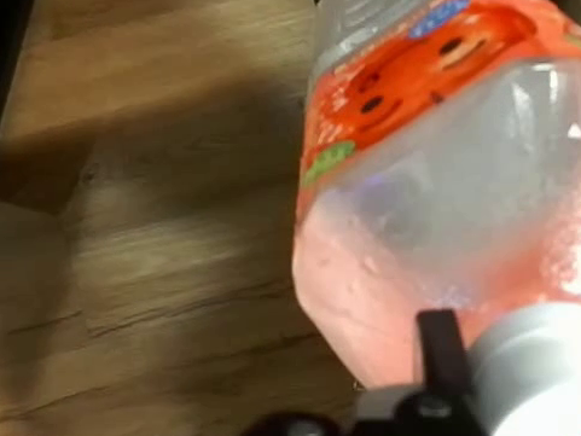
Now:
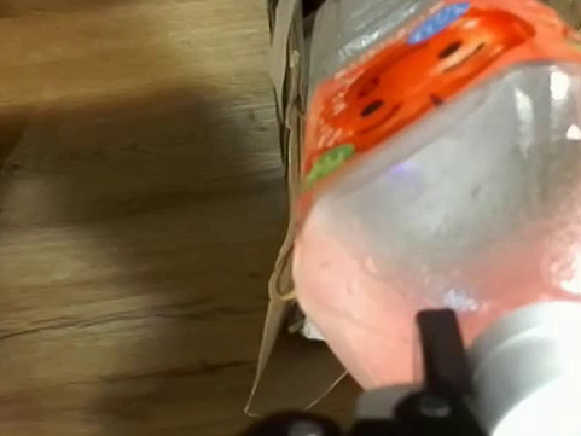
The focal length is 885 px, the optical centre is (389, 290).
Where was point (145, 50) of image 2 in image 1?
[194, 52]
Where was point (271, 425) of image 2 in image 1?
on the gripper
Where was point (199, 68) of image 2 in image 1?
[246, 63]
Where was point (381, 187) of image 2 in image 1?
moved
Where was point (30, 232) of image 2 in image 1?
[112, 235]
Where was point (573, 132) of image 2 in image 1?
moved
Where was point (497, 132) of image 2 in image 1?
moved
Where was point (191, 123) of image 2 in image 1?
[245, 117]
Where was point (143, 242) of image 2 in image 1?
[214, 232]
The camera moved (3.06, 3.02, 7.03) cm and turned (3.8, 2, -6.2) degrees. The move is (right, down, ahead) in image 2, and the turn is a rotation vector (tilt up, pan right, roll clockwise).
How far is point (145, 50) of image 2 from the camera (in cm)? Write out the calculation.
In image 1: (194, 52)
Lens distortion: small
With the camera's turn undone = (194, 52) rotated by (-3.8, -2, 6.2) degrees = (188, 91)
Parallax in x = 188 - 145 = 43 px
Pixels from centre = 188 - 389 = -201 px
Depth = (focal length · move right - pixels from centre · move ahead) / parallax = (885 · 3.06 - (-201) · 7.03) / 43 = (2708.1 - (-1413.03)) / 43 = 4121.13 / 43 = 95.8 cm
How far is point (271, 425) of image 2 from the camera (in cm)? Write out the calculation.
In image 1: it moves with the camera, so can't triangulate
Depth by eye ≈ 12.0 cm
